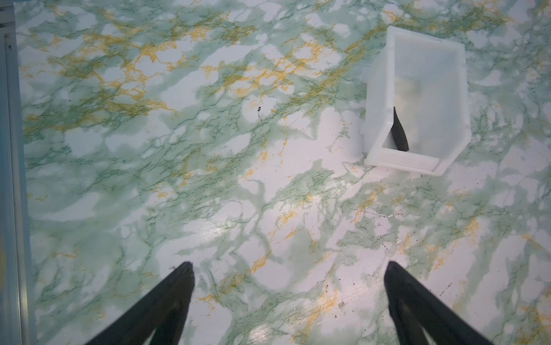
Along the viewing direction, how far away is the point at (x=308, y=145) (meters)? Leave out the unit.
0.31

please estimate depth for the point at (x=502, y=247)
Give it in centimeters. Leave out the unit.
30

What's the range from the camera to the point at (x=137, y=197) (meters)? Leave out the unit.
0.29

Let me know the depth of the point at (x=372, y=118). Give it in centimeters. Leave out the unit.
27

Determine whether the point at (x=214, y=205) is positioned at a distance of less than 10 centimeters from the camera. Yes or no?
No

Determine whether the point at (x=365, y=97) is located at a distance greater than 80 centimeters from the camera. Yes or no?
No

